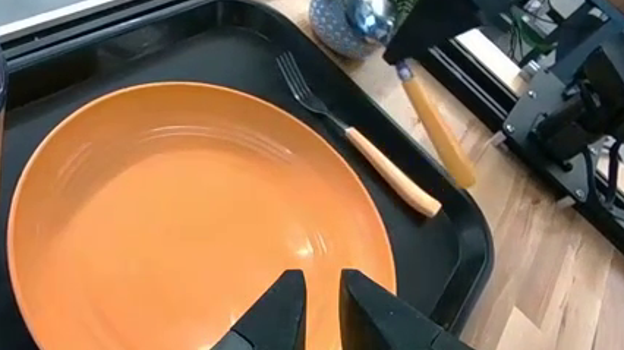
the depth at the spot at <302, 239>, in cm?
35.8 cm
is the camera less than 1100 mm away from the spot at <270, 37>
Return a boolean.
true
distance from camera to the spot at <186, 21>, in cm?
42.0 cm
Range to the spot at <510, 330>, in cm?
41.7 cm
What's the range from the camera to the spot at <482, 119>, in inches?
23.1 in
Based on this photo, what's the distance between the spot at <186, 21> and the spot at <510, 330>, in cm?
39.3 cm
